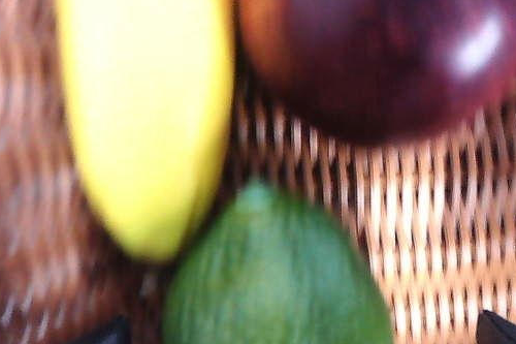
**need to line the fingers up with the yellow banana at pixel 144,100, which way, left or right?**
left

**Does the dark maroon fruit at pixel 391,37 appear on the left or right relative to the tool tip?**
right

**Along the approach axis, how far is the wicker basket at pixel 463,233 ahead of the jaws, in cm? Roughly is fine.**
approx. 4 cm

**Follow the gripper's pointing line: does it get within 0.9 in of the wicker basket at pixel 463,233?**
no

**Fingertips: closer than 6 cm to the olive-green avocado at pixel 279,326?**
yes

